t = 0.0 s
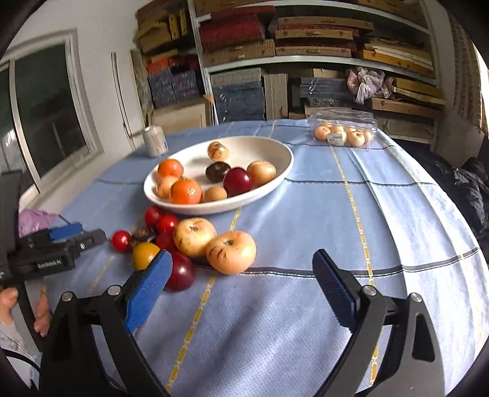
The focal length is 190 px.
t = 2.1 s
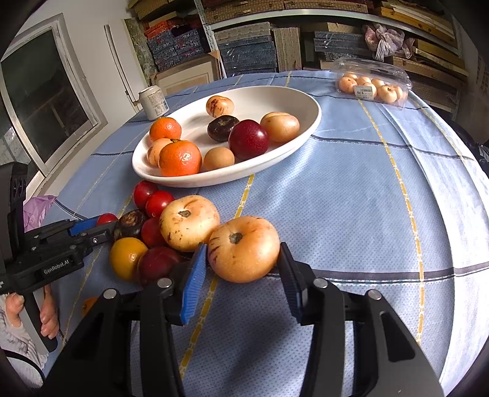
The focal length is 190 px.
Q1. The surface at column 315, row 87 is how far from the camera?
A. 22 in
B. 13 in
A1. B.

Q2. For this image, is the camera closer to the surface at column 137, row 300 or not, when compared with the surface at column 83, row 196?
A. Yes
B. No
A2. A.

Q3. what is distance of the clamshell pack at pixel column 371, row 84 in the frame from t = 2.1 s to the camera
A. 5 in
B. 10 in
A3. B.

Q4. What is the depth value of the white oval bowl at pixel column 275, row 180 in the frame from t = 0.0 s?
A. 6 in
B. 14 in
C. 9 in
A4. C.

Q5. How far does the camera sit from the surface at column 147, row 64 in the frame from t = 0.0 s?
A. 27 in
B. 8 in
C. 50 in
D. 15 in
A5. C.

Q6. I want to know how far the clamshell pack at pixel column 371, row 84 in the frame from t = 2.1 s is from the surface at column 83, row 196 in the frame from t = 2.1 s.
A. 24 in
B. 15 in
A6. A.

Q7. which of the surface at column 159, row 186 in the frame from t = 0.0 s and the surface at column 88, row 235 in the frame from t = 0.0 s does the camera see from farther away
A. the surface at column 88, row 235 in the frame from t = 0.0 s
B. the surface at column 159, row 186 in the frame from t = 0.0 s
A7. B.

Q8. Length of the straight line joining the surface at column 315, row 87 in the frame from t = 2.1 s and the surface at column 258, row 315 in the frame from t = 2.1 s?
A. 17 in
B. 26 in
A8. A.

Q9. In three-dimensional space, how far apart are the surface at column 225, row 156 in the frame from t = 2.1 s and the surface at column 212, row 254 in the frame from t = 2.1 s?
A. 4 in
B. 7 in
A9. A.

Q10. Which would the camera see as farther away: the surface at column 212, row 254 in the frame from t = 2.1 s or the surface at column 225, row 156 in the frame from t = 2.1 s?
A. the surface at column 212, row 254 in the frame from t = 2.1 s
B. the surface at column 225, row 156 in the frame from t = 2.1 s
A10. B.

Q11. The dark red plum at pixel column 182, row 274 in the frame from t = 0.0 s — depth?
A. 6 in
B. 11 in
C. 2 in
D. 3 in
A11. A.

